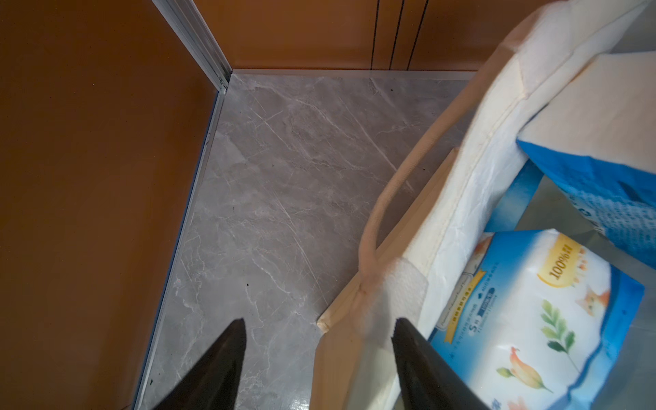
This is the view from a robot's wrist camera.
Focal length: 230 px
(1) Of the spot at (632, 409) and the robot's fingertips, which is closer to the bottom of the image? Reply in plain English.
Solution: The spot at (632, 409) is nearer the bottom of the image than the robot's fingertips.
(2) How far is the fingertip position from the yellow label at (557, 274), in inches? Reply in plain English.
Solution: Distance from the claw tips to the yellow label at (557, 274) is estimated at 5.6 inches.
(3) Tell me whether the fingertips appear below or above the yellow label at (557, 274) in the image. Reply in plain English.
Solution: In the image, the fingertips are below the yellow label at (557, 274).
